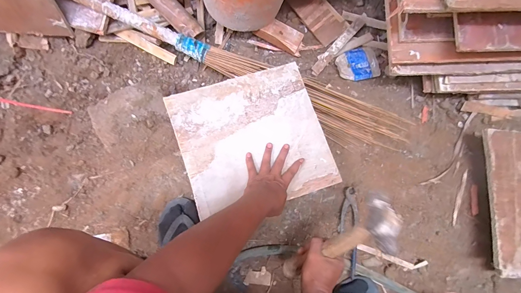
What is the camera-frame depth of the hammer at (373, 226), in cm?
50.5
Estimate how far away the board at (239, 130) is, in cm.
60.8
